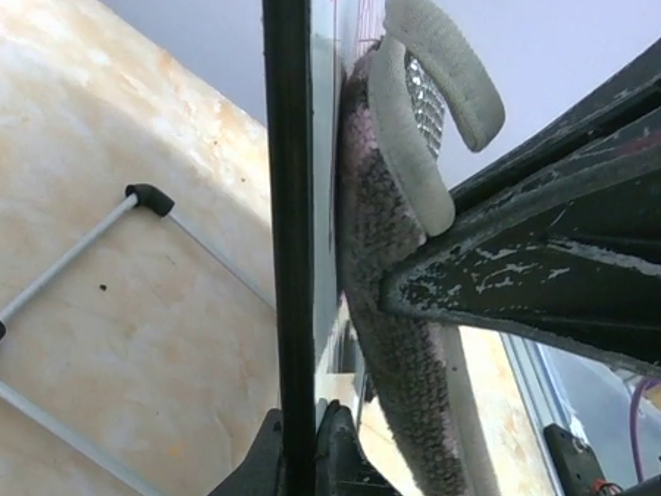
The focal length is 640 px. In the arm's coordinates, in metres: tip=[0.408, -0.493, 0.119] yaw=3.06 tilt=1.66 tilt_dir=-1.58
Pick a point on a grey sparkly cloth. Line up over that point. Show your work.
Grey sparkly cloth: pixel (379, 232)
Spot straight below the gripper: (305, 421)
Offset right in the image ≈ -0.016 m, ignoring height (the point only appears right of the landing spot because of the viewpoint)
Offset up in the image ≈ 0.013 m
Image right, in the arm's axes = (cos(yaw), sin(yaw)) = (cos(3.06), sin(3.06)) = (-0.997, 0.082)
Image up, in the arm's axes = (-sin(yaw), cos(yaw)) = (-0.082, -0.997)
Move = offset right × image right + offset up × image up = -0.016 × (-0.997, 0.082) + 0.013 × (-0.082, -0.997) = (0.015, -0.014) m
New position = tip + move = (0.408, -0.493) + (0.015, -0.014) = (0.423, -0.507) m
Distance to move = √(0.015² + (-0.014)²) = 0.021 m
Lined up before moving (within 0.02 m)? 0.021 ≥ 0.02, so no
